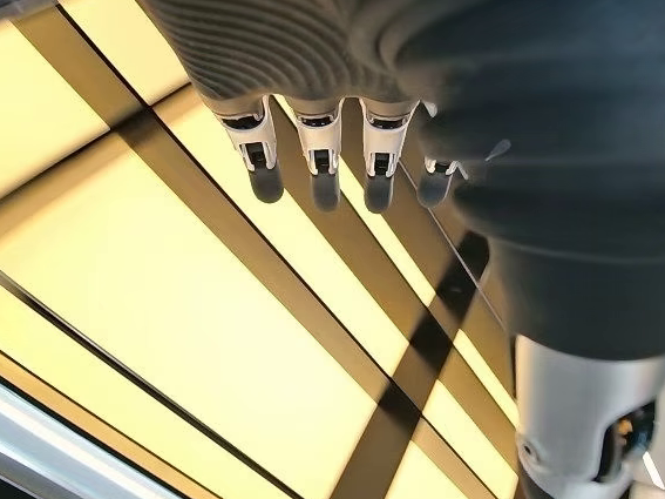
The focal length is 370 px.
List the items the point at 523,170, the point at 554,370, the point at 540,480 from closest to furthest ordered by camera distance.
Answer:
the point at 523,170 → the point at 554,370 → the point at 540,480

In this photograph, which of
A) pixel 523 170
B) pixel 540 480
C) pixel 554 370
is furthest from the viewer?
pixel 540 480

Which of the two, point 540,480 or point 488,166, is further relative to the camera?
point 540,480

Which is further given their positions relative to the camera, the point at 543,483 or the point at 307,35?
the point at 543,483

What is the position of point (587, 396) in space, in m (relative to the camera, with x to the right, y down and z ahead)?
(0.057, 0.033, 0.080)

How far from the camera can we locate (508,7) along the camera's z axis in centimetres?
4.6

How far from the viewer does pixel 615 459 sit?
0.308ft

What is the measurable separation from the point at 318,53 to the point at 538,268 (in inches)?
2.22

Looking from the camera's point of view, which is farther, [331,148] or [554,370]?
[331,148]

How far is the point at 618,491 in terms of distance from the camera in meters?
0.110

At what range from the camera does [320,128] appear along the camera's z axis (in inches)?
5.69

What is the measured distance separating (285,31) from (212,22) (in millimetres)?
14

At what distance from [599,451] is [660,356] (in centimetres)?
4.1

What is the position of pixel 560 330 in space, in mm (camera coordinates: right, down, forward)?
(45, 16, 70)

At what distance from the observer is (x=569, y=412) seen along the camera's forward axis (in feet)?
0.281

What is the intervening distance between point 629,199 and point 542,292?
2.2cm

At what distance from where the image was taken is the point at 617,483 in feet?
0.339

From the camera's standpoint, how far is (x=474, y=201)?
6.6cm

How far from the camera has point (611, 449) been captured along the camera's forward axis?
9.1 cm

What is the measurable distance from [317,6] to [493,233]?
4.7cm

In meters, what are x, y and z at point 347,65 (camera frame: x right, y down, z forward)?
(0.003, -0.035, 0.073)

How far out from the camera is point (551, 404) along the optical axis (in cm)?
8.7
